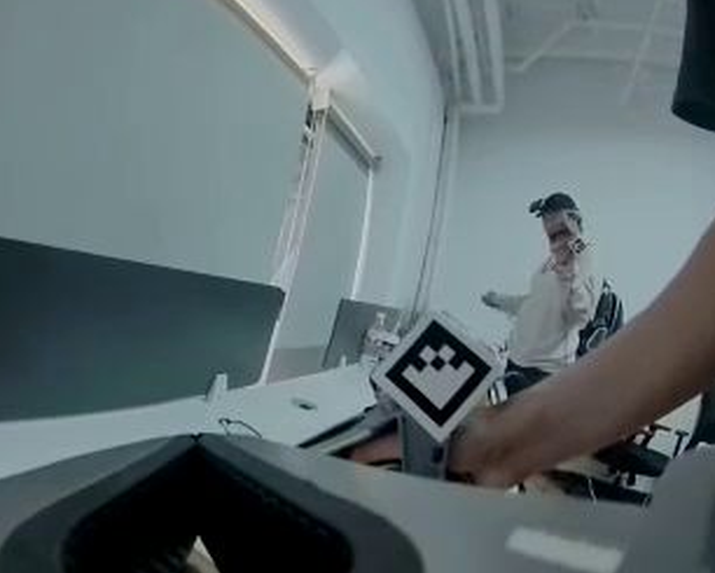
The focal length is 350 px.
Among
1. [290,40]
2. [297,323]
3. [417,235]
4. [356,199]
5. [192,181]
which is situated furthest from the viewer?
[417,235]

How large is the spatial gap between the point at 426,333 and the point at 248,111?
34.11 inches

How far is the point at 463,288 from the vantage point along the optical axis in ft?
10.148

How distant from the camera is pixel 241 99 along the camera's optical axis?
2.756ft

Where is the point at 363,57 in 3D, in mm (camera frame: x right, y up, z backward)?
(75, 820, -1197)

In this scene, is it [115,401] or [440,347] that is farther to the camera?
[115,401]

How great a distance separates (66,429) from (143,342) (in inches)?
6.95

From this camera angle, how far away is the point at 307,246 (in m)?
1.393

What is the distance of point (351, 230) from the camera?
180.7 centimetres

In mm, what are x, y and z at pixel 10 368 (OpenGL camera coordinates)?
(-397, -110, -276)

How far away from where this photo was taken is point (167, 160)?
64.5cm

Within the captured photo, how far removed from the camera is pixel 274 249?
111.2cm

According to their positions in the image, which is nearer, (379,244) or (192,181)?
(192,181)

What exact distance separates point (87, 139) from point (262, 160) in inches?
21.81

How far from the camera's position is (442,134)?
3.056 metres

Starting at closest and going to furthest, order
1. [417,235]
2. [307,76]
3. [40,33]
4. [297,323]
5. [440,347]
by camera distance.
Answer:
[440,347], [40,33], [307,76], [297,323], [417,235]

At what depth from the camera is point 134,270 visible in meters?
0.424

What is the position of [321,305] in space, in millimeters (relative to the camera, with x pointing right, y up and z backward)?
(-157, -84, -1608)

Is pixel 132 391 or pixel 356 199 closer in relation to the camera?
pixel 132 391

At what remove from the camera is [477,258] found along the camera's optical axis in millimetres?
3095

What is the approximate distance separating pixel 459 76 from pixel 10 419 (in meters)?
3.424

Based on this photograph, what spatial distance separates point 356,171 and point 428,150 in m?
1.031

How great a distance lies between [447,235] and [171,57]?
2.808 meters
